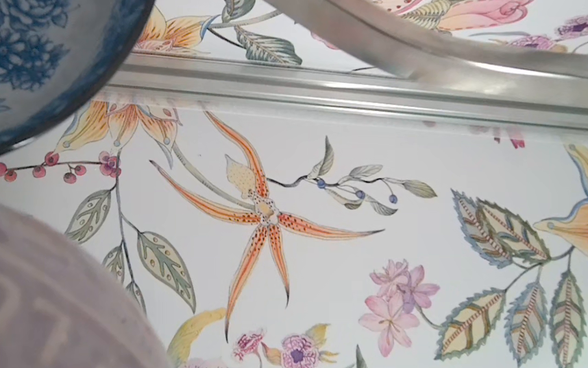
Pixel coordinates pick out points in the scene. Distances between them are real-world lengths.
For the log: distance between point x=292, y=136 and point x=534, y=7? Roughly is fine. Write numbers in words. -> two hundred thirty-eight millimetres
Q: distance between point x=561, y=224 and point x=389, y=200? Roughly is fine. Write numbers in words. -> two hundred one millimetres
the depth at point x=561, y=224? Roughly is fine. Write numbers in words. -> six hundred ten millimetres
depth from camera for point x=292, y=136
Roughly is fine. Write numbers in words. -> five hundred thirty-two millimetres
